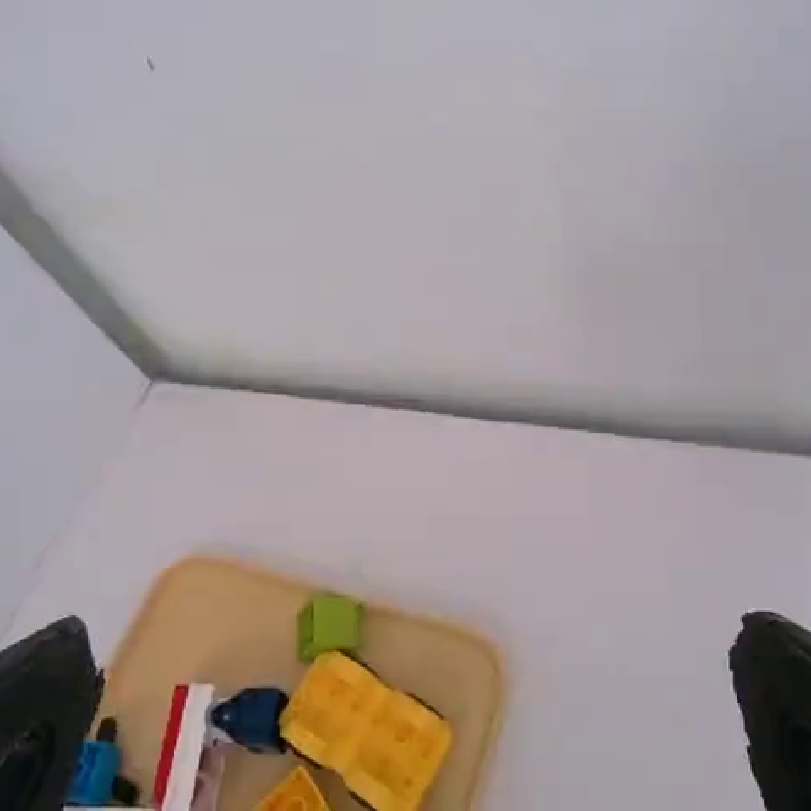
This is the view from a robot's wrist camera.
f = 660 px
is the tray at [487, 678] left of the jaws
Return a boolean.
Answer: false
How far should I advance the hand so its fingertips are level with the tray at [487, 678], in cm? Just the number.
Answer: 21.0
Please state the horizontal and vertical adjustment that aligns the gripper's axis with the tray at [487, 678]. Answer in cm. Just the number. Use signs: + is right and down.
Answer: [4.3, 24.0]
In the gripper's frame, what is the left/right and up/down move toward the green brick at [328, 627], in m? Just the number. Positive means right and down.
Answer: [-0.054, 0.233]
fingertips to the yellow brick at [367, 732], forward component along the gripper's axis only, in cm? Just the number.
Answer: 18.2
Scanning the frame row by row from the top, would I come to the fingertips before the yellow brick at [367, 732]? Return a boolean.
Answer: true
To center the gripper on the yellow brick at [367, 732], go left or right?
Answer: left
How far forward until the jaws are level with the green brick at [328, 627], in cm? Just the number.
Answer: 24.4
